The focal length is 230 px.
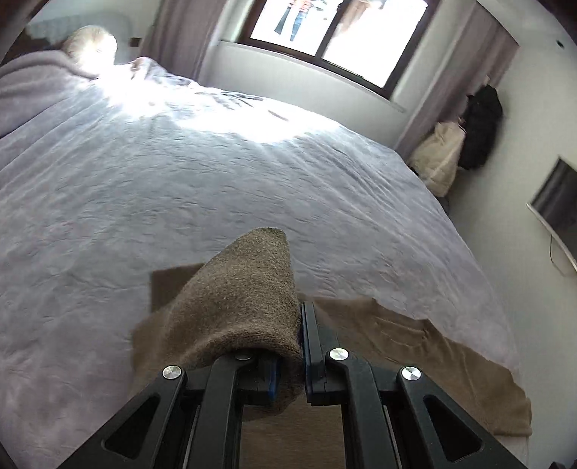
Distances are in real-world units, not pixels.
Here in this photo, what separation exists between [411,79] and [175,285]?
6.992 feet

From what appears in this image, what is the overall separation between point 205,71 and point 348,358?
205.1 cm

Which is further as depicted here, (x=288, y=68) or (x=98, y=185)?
(x=288, y=68)

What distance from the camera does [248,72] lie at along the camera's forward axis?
4.804ft

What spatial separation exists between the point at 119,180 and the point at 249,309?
15.34 inches

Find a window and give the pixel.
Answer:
[339,25]

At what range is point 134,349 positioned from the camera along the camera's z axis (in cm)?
16.3

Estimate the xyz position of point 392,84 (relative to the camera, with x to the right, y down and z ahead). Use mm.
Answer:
(868, -1286, 1516)

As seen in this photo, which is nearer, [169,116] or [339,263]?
[339,263]

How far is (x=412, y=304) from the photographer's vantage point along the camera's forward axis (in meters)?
0.340

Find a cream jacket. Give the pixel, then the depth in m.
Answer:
(441,161), 1.435 m

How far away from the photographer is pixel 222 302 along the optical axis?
85 mm

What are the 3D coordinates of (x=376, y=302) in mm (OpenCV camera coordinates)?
(127, 97, 307)

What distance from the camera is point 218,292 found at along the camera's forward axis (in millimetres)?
88

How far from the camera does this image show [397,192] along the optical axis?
716mm

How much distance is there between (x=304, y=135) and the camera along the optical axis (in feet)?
2.525

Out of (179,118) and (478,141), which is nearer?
(179,118)

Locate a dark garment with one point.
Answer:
(482, 127)

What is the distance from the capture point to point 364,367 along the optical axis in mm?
63

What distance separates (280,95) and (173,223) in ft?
5.461
